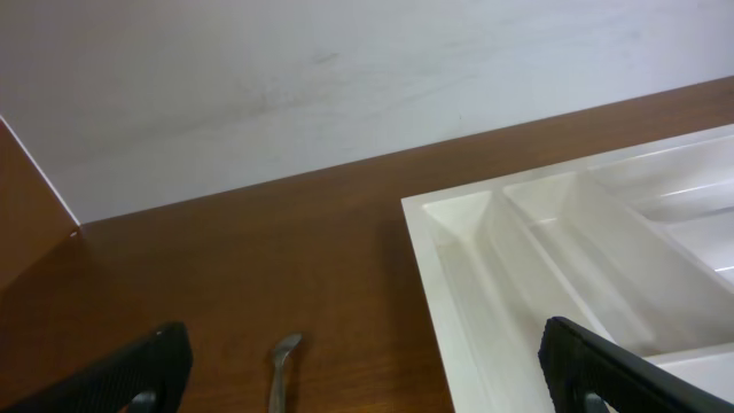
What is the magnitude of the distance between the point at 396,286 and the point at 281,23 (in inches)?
15.84

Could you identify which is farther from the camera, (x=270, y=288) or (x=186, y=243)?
(x=186, y=243)

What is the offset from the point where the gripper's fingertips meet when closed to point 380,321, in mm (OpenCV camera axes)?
(11, 64, 224)

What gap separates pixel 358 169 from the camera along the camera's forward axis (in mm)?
592

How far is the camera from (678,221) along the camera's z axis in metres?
0.337

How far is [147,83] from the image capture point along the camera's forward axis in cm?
54.8

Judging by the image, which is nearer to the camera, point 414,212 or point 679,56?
point 414,212

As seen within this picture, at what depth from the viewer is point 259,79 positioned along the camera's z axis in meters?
0.553

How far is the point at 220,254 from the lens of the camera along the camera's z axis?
47.0 cm

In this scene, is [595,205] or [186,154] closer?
[595,205]

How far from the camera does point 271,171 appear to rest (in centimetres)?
61.8

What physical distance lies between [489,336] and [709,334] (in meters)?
0.133

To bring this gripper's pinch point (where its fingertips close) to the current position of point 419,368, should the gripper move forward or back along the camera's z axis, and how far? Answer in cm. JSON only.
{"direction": "forward", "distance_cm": 17.8}

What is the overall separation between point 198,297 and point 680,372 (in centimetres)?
40.7

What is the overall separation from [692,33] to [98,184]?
954mm

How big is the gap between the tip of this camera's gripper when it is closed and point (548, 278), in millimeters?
220

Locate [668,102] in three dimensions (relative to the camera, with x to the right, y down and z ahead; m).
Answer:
(0.439, -0.154, 0.539)

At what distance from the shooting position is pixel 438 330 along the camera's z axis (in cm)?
23.7

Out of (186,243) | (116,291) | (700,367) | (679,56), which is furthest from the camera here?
(679,56)

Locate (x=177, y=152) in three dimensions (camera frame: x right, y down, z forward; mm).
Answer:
(-308, -89, 596)

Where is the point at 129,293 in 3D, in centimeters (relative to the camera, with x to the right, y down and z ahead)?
(-28.9, 10.3, 44.5)

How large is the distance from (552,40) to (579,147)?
6.85 inches

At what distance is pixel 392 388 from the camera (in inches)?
10.41

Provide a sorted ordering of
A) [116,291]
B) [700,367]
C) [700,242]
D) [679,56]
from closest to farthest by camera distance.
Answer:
[700,367], [700,242], [116,291], [679,56]

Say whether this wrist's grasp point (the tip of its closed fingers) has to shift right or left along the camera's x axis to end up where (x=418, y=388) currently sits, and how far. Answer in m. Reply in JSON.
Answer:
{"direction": "right", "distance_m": 0.036}

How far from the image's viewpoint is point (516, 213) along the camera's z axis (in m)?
0.335

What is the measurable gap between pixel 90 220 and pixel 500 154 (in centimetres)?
69.7
